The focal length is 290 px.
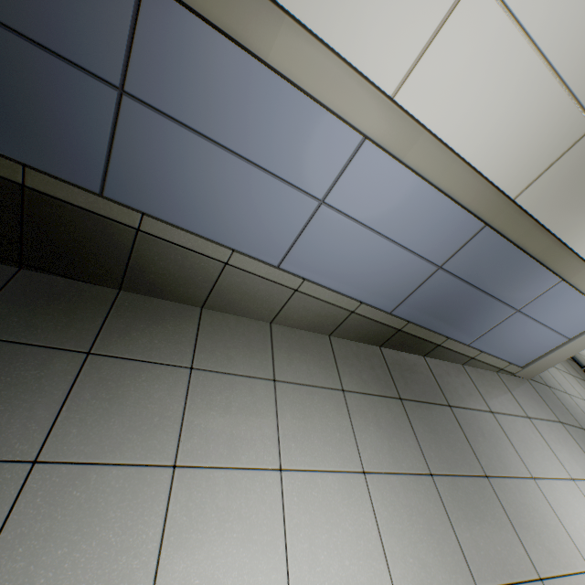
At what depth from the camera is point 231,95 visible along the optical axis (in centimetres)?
123

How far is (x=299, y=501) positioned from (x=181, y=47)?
78.6 inches

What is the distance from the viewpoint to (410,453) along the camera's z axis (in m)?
1.85

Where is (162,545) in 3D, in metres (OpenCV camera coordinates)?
(-0.48, 0.94, 1.09)

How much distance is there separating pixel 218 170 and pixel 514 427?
10.0ft

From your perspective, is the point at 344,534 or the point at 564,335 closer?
the point at 344,534

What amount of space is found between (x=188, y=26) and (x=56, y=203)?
101 cm

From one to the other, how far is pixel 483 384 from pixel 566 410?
4.29 ft

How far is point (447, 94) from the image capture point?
1.32 metres

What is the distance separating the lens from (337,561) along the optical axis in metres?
1.28

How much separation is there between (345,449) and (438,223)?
1.44 meters

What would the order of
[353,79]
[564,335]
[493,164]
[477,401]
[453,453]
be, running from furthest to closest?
1. [564,335]
2. [477,401]
3. [453,453]
4. [493,164]
5. [353,79]

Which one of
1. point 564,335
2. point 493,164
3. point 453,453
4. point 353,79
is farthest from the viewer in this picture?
point 564,335

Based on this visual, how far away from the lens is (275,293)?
78.2 inches

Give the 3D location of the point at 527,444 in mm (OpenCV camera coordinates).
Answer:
(1938, 1253, 2408)

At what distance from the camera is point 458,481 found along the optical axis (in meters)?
1.85

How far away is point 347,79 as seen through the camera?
1.19m

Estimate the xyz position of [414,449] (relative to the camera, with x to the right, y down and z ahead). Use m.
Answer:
(0.79, 1.01, 1.89)

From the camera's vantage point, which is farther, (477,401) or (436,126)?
(477,401)

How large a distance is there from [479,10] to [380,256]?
116 cm

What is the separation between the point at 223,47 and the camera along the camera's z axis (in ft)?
3.70

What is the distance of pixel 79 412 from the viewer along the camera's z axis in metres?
1.28

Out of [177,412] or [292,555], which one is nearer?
[292,555]
